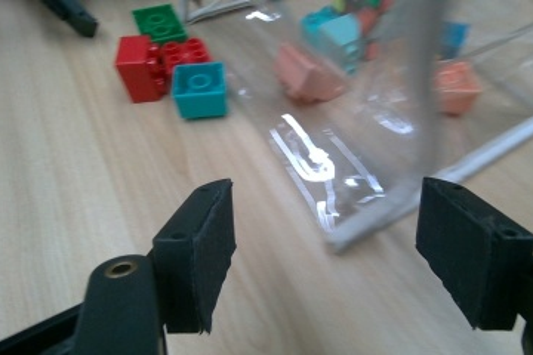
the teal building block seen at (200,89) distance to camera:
20.4 centimetres
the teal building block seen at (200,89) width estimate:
3.3 centimetres
